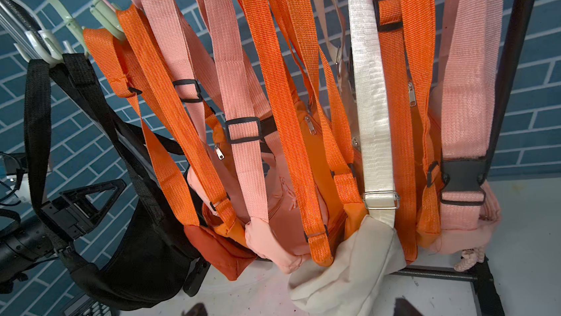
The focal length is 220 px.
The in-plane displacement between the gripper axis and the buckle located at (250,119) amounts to 6 cm left and 2 cm up.
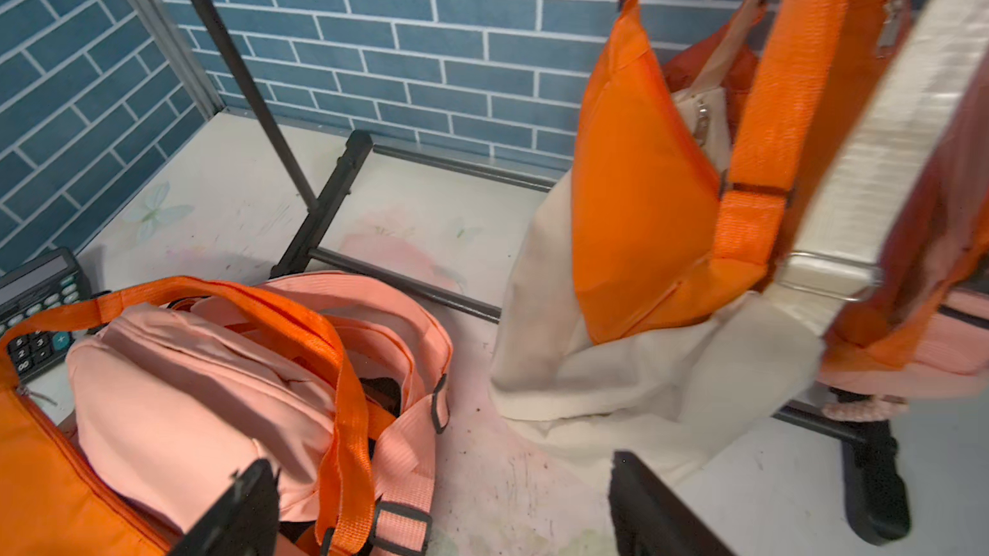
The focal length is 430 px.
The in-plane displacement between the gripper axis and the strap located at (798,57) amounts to 15 cm right and 7 cm up.
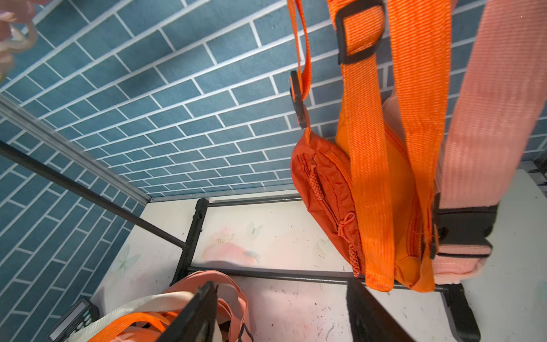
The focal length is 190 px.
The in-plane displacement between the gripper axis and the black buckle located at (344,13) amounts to 4 cm right and 12 cm up.
